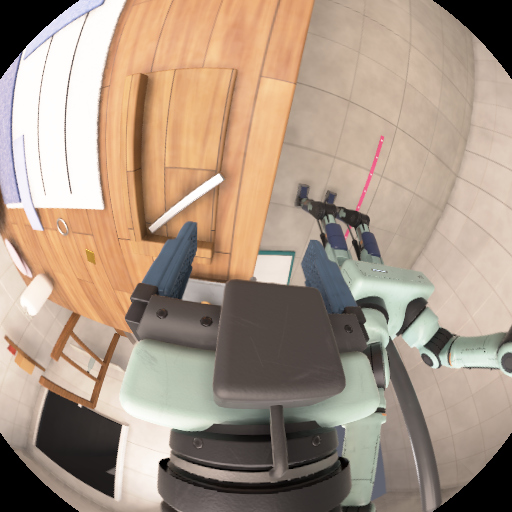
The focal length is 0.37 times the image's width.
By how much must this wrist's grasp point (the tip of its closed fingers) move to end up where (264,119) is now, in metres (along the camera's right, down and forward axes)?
(0.020, -0.265, 0.150)

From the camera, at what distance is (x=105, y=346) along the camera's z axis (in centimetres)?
145.3

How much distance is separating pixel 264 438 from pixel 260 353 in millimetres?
26

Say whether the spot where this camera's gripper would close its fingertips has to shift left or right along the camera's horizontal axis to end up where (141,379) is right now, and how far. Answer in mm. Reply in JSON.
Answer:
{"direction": "left", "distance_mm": 32}

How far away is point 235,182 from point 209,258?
0.19 metres

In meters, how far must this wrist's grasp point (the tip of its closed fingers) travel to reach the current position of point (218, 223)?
0.32

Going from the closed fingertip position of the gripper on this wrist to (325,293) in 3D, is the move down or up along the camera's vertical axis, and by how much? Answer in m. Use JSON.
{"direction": "down", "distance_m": 0.034}

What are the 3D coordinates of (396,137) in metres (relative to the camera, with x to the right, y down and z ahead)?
(0.964, -0.813, 0.844)

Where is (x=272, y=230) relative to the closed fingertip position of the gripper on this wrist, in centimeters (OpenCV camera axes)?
(11.9, -16.9, 114.7)

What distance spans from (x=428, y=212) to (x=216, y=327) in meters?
1.98

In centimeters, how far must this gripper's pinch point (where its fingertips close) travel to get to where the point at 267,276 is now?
138.0

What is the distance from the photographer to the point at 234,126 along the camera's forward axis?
0.32m

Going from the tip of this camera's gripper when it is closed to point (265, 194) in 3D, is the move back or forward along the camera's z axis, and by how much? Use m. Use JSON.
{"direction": "forward", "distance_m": 0.252}

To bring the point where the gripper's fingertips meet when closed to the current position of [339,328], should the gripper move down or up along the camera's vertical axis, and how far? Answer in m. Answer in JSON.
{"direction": "down", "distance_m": 0.042}

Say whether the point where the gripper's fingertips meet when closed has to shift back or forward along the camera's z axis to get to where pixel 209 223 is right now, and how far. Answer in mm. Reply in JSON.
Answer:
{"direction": "forward", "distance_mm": 280}

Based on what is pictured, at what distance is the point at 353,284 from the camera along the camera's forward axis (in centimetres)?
38.9

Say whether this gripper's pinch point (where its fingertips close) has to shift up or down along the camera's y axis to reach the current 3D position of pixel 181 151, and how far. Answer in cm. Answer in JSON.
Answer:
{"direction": "up", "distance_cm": 21.1}

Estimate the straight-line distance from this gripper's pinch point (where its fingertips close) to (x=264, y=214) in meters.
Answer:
0.30

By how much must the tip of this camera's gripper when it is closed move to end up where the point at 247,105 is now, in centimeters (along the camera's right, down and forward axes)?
(-1.4, -29.0, 13.2)

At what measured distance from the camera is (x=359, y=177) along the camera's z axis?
1.05m
